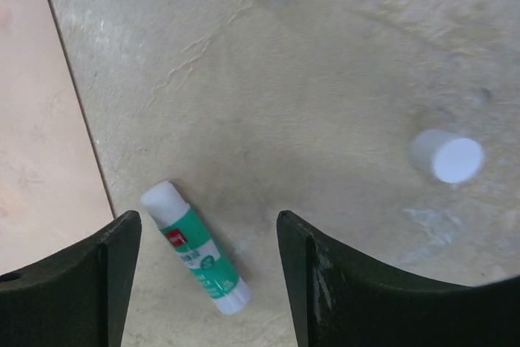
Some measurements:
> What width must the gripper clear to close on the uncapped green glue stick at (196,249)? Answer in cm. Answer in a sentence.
The width of the uncapped green glue stick at (196,249) is 1.9cm.
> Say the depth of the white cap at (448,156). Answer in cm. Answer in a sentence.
The camera sees the white cap at (448,156) at a depth of 13.2cm.
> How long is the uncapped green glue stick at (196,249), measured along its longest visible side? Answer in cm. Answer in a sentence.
Along its longest axis, the uncapped green glue stick at (196,249) measures 7.8cm.
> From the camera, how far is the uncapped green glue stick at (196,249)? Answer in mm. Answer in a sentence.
The uncapped green glue stick at (196,249) has a depth from the camera of 157mm.
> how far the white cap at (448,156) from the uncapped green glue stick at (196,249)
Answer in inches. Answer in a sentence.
Taking depth into account, the white cap at (448,156) and the uncapped green glue stick at (196,249) are 4.6in apart.
